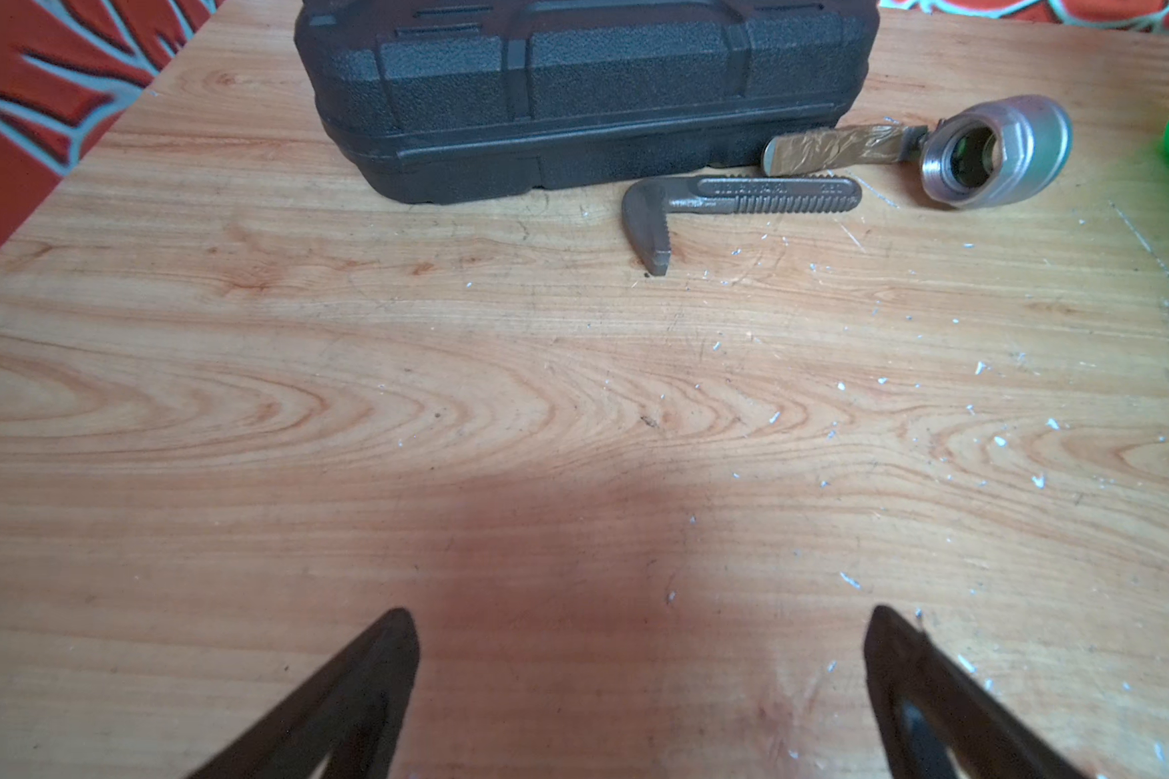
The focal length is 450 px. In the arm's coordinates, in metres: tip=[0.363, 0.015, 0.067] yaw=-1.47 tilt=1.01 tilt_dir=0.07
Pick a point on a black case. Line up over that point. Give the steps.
Black case: pixel (581, 80)
Where the gripper would land: (625, 642)
Error right in the picture ≈ -0.021 m
Error up in the picture ≈ 0.185 m
Picture right, in the arm's axes = (cos(yaw), sin(yaw)) = (cos(-1.47), sin(-1.47)) = (0.101, -0.995)
Picture up, in the arm's axes = (-sin(yaw), cos(yaw)) = (0.995, 0.101)
Move = error right * picture right + error up * picture up = -0.021 * (0.101, -0.995) + 0.185 * (0.995, 0.101) = (0.182, 0.040) m
New position = tip + move = (0.363, 0.015) + (0.182, 0.040) = (0.545, 0.055) m
Distance to move = sqrt(0.182^2 + 0.040^2) = 0.186 m
Lined up to begin with (within 0.02 m)? 0.186 >= 0.02, so no
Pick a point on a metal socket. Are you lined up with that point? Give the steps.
Metal socket: pixel (992, 152)
Where the gripper would land: (625, 642)
Error right in the picture ≈ 0.173 m
Error up in the picture ≈ 0.192 m
Picture right, in the arm's axes = (cos(yaw), sin(yaw)) = (cos(-1.47), sin(-1.47)) = (0.101, -0.995)
Picture up, in the arm's axes = (-sin(yaw), cos(yaw)) = (0.995, 0.101)
Move = error right * picture right + error up * picture up = 0.173 * (0.101, -0.995) + 0.192 * (0.995, 0.101) = (0.209, -0.153) m
New position = tip + move = (0.363, 0.015) + (0.209, -0.153) = (0.572, -0.138) m
Distance to move = sqrt(0.209^2 + (-0.153)^2) = 0.259 m
Lined up (within 0.02 m)? 0.259 >= 0.02, so no
